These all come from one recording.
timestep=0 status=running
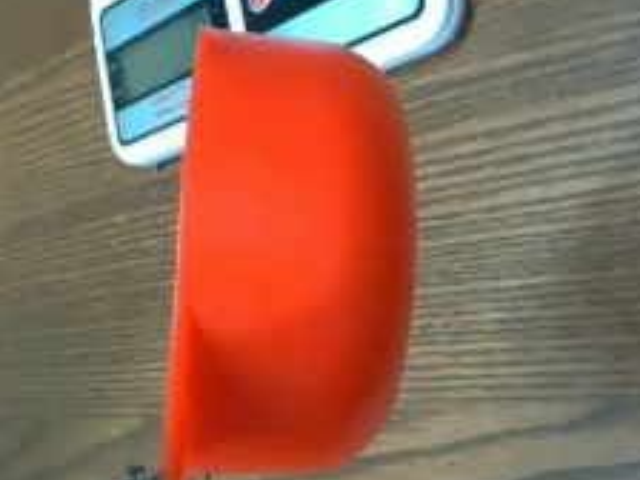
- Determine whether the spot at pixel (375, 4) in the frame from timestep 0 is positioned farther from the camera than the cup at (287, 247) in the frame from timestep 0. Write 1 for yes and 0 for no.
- 1
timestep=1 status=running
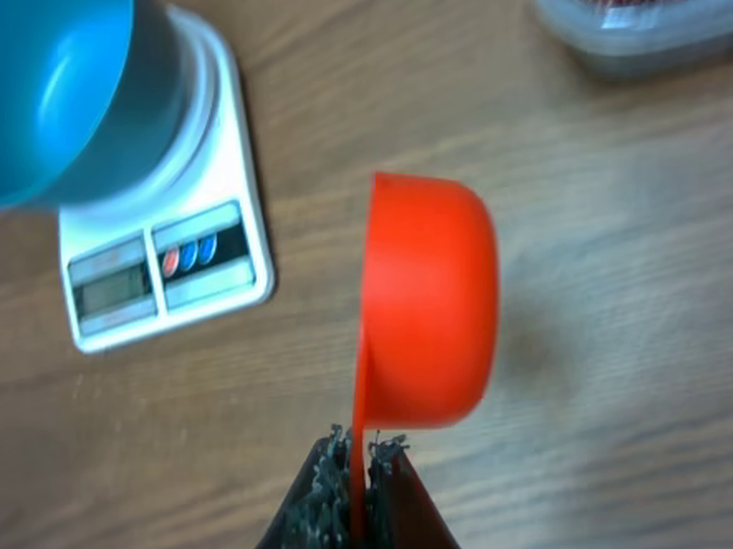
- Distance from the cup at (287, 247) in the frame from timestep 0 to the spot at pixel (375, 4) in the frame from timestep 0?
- Around 7.6 in, point to point.
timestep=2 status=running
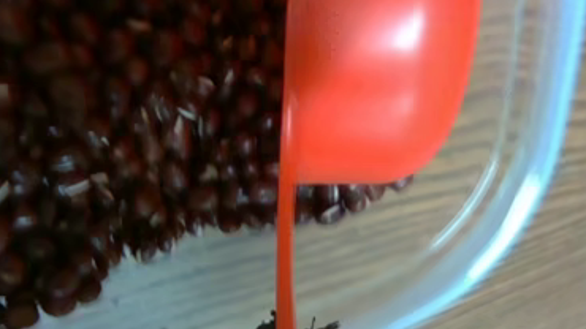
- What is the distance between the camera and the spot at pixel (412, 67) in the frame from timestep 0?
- The spot at pixel (412, 67) in the frame from timestep 0 sits about 11.1 in away.
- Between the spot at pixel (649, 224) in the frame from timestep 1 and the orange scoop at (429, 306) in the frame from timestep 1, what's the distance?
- About 8.2 in, straight-line.
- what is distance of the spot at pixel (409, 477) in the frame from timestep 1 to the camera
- Looks like 3.1 in.
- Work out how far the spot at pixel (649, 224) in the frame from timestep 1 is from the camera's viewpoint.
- The camera is 10.1 in from the spot at pixel (649, 224) in the frame from timestep 1.
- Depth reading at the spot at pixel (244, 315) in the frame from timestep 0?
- Estimated at 3.6 in.
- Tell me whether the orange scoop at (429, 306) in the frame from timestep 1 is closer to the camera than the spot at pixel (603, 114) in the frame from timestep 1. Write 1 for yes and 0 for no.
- 1
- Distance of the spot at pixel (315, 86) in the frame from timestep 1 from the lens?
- Estimated at 13.4 in.
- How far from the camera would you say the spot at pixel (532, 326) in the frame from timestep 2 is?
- Estimated at 10.8 in.
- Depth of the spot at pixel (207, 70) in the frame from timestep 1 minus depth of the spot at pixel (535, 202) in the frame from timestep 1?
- The spot at pixel (207, 70) in the frame from timestep 1 is farther by 2.0 in.
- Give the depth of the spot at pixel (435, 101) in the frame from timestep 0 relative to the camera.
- Around 10.9 in.
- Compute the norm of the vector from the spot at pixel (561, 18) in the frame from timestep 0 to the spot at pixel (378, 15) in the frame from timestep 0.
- Approximately 2.0 in.
